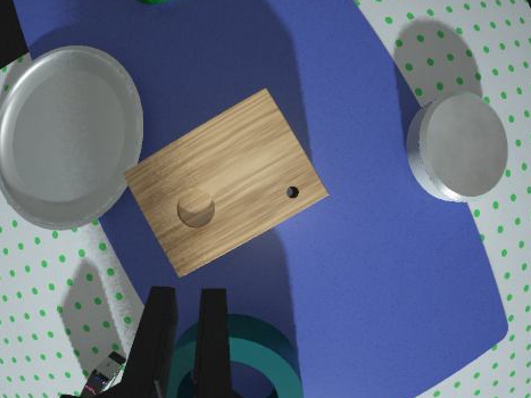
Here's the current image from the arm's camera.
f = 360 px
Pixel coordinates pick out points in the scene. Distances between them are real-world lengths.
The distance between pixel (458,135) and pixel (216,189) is 18.1 centimeters.
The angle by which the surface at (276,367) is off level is 0 degrees.
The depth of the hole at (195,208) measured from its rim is 0.4 centimeters.
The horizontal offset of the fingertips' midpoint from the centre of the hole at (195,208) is 3.4 centimeters.
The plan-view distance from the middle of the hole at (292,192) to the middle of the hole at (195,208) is 6.0 centimeters.
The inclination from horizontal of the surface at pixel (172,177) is 0 degrees.
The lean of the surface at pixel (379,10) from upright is 90 degrees.
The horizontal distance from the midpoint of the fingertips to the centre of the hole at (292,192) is 5.8 centimeters.
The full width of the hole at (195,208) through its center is 2.4 centimeters.
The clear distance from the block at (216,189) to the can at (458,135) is 7.9 centimeters.
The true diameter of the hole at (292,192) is 0.7 centimeters.
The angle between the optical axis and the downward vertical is 2 degrees.
